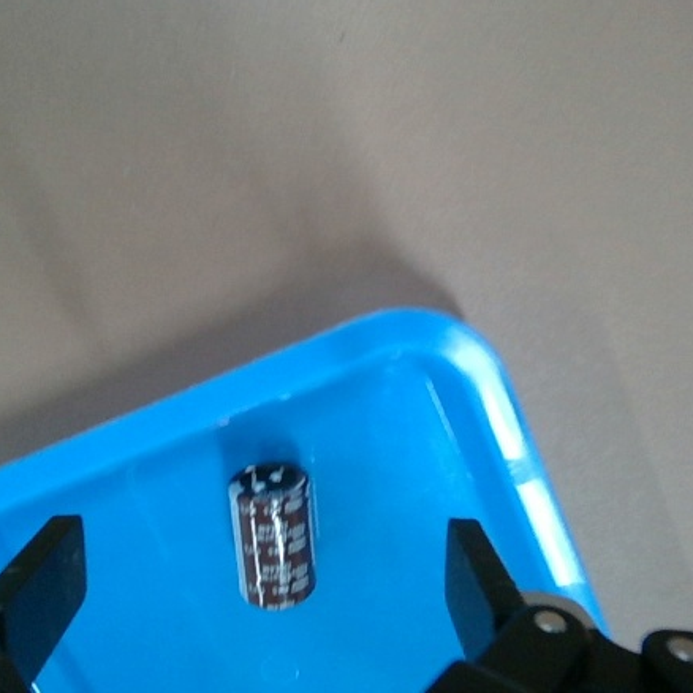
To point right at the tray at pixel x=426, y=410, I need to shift 5.7cm to the right and 2.1cm up.
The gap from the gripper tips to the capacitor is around 5.7cm.
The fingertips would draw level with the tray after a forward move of 7.2cm.
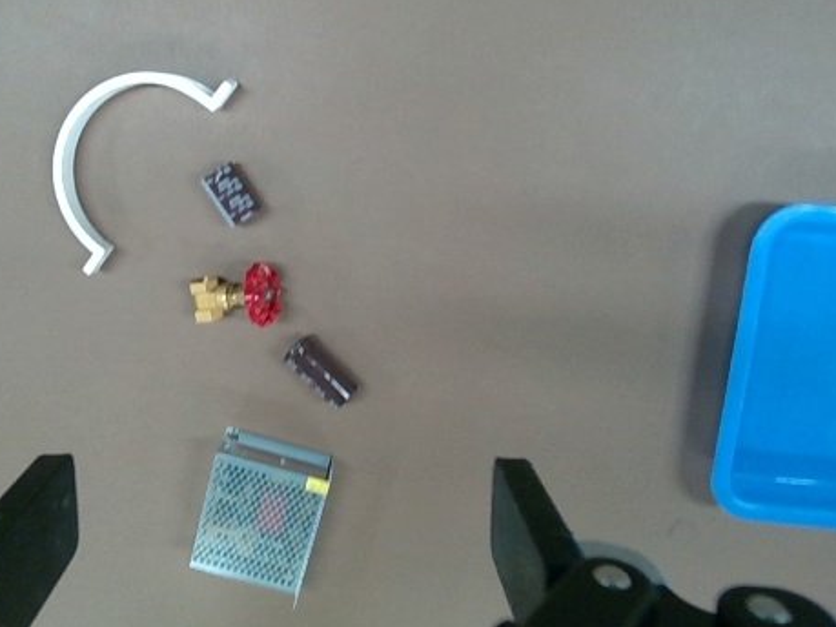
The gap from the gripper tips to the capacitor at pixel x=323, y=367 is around 43.0cm.
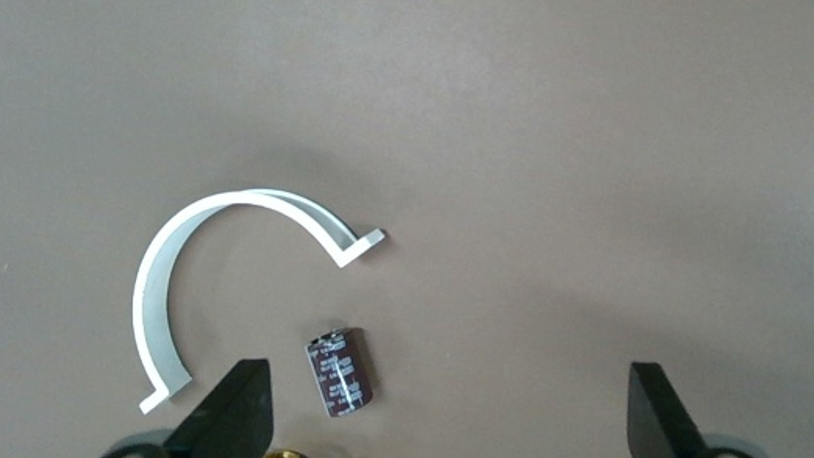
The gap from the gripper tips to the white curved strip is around 31.7cm.
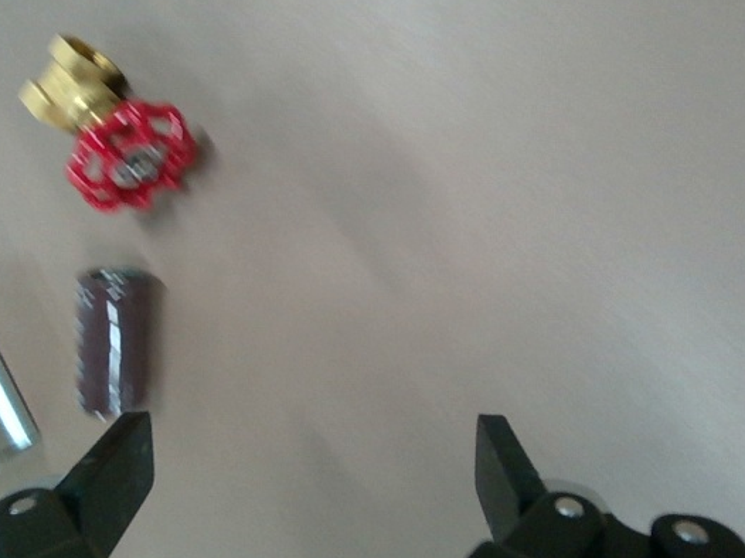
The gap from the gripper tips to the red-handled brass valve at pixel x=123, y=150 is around 12.6cm.
